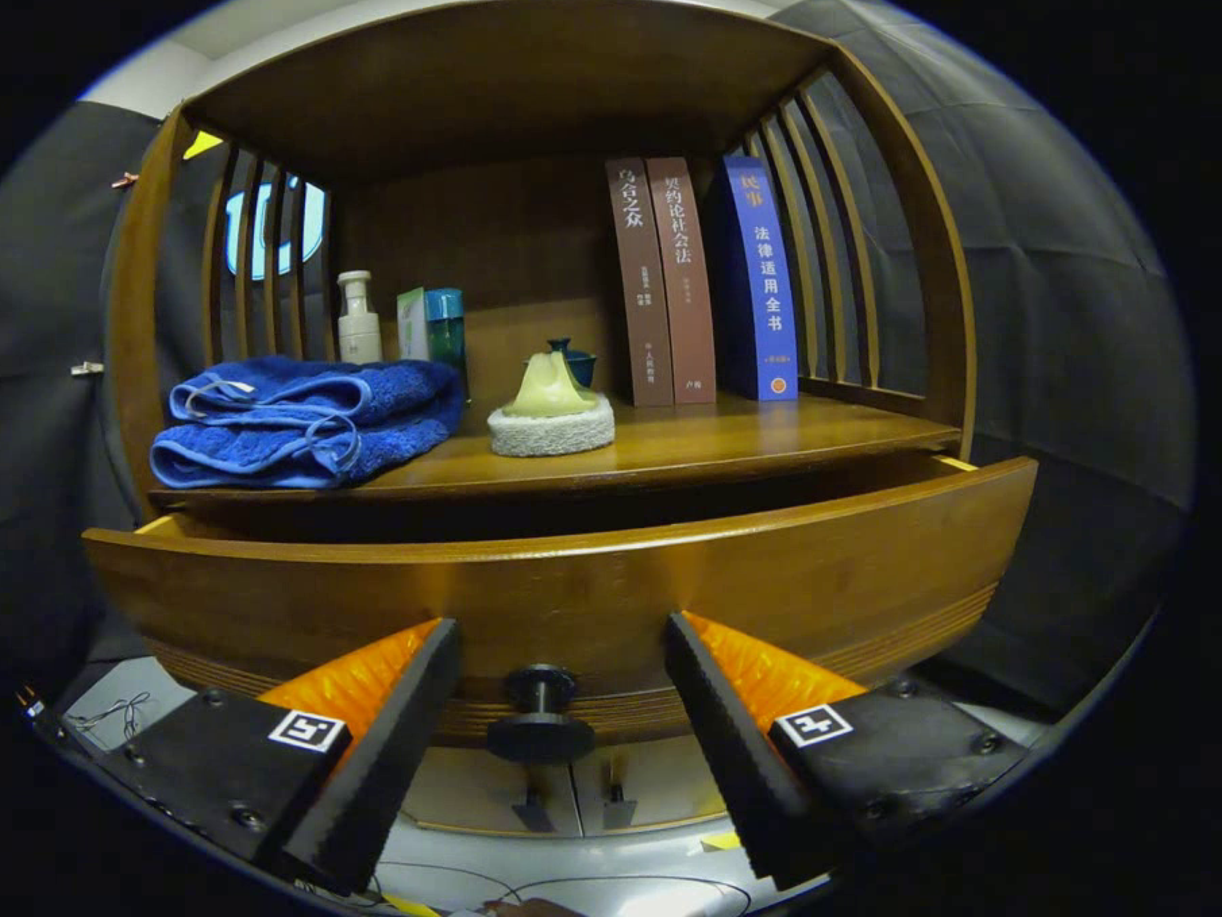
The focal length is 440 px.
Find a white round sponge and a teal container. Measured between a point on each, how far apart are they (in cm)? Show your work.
White round sponge: at (573, 432), depth ≈ 22.7 cm
Teal container: at (447, 347), depth ≈ 40.3 cm
Difference in the image plane ≈ 15.4 cm
Depth difference = 40.3 − 22.7 = 17.6 cm
Total distance = √(difference in the image plane² + depth difference²) = √(15.4² + 17.6²) = 23.4 cm
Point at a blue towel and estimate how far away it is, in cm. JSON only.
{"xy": [297, 422], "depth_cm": 19.5}
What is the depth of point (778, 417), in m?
0.28
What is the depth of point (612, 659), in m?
0.14
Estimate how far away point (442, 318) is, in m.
0.39
